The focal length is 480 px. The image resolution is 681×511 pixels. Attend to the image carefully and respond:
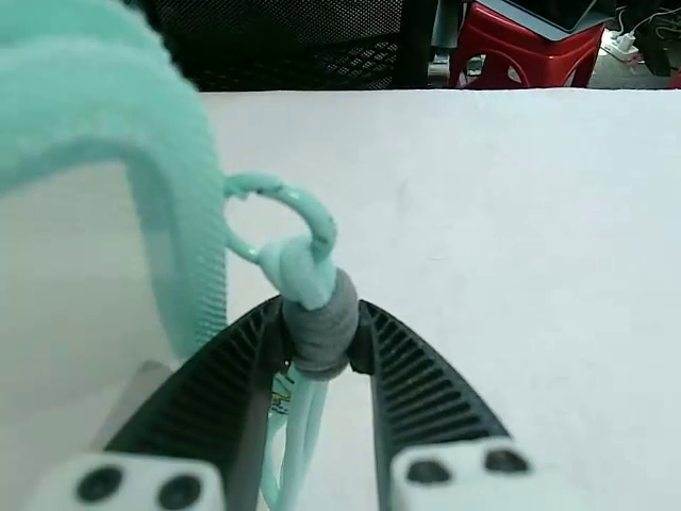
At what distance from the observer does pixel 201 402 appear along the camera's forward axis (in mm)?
96

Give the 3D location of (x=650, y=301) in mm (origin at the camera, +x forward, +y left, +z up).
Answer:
(266, -166, -25)

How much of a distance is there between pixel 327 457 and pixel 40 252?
211 mm

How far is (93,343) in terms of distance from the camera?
25.3 cm

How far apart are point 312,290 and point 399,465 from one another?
2.00 inches

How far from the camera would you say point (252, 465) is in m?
0.09

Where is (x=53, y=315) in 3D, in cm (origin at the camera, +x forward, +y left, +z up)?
(26.3, 16.2, -3.3)

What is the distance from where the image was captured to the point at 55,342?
25.3cm

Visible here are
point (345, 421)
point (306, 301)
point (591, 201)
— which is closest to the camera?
point (306, 301)

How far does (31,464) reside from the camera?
0.701 ft

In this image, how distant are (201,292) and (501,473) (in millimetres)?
87

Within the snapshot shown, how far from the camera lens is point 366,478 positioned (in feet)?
0.69

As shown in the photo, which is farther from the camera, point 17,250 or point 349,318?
point 17,250

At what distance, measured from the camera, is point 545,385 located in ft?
0.77

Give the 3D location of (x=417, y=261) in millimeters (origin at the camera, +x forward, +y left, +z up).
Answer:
(282, -40, -3)

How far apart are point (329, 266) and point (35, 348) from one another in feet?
0.69

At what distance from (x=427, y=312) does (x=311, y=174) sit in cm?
13.1

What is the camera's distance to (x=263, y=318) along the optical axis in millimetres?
123

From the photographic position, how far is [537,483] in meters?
0.07

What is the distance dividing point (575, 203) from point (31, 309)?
0.33m

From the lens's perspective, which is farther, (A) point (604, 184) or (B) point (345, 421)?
(A) point (604, 184)

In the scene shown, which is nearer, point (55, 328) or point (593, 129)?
point (55, 328)

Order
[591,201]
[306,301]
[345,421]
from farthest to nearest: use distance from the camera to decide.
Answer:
[591,201] > [345,421] > [306,301]
